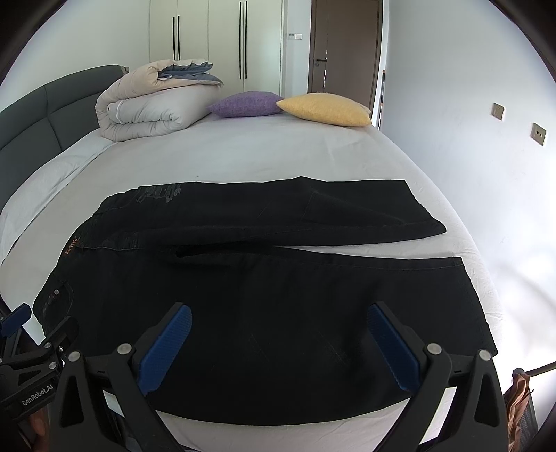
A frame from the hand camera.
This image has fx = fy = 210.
How far is the surface at <318, 279> from me, looking through this camera?

0.256 m.

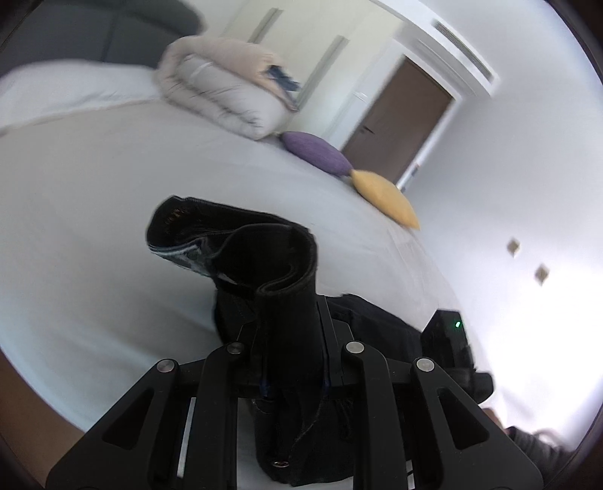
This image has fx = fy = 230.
How far is the purple cushion near <316, 153> from me, looking through this camera?

1.216 m.

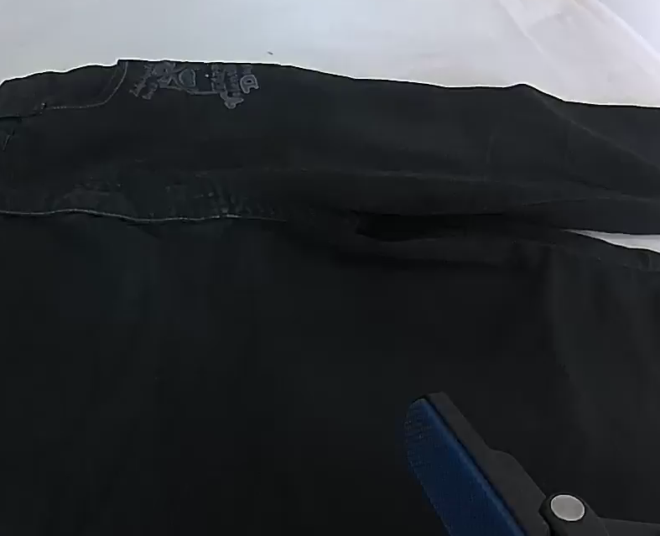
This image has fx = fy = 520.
How far is the surface at <521, 396> from me, looking through this camera?

0.285 m.

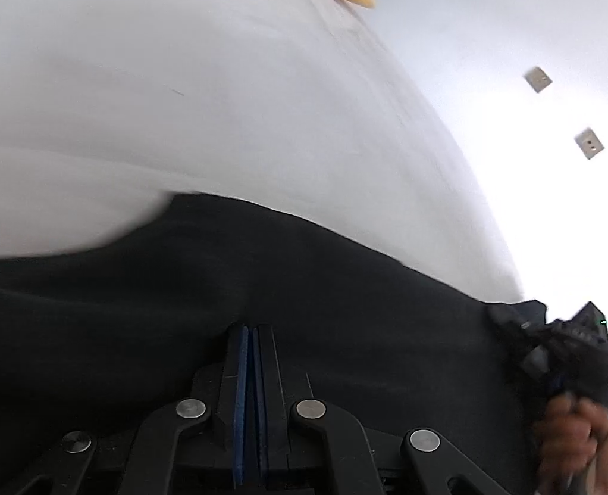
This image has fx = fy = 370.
How far is the surface at <181, 461> from me, looking through this camera?

0.061 m.

